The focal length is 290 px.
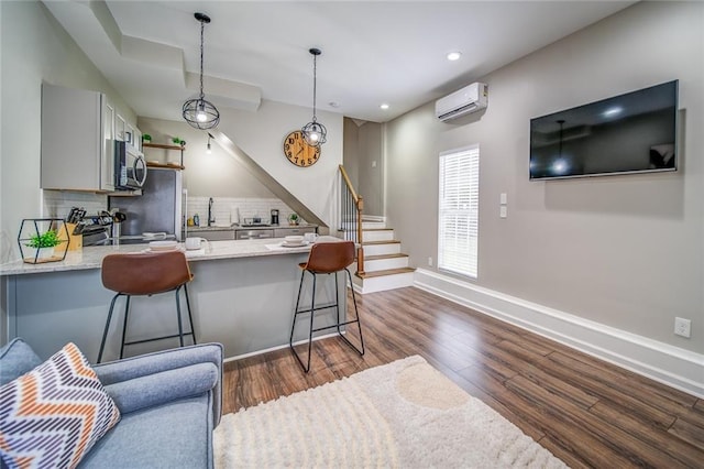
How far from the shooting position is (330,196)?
514 cm

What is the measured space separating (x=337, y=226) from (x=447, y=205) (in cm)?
197

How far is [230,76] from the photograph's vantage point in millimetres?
3738

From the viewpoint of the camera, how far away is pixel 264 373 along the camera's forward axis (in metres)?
2.28

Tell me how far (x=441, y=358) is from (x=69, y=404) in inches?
93.1

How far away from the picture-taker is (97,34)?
246cm

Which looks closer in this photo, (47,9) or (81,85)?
(47,9)

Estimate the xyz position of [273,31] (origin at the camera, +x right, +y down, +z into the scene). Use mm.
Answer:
(-747, -1927, 2773)

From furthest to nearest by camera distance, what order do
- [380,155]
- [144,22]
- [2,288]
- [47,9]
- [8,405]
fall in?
1. [380,155]
2. [144,22]
3. [47,9]
4. [2,288]
5. [8,405]

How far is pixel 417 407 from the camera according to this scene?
1.87 meters

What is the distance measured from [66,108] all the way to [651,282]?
4.75 m

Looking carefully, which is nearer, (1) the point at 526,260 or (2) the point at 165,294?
(2) the point at 165,294

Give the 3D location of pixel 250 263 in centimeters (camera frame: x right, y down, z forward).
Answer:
(-87, 25, 250)

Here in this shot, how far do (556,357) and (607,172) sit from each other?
1.64m

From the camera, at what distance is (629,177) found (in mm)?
2410

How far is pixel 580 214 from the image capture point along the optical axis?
274 cm

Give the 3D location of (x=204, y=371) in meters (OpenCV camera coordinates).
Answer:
(-0.66, 0.61, 1.31)

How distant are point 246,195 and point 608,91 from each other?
17.0 ft

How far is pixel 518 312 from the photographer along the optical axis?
321 cm

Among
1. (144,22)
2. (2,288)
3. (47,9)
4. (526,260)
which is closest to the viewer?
(2,288)

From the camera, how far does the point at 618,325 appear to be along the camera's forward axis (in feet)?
8.22

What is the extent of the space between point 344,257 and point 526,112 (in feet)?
8.42

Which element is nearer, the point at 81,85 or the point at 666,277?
the point at 666,277
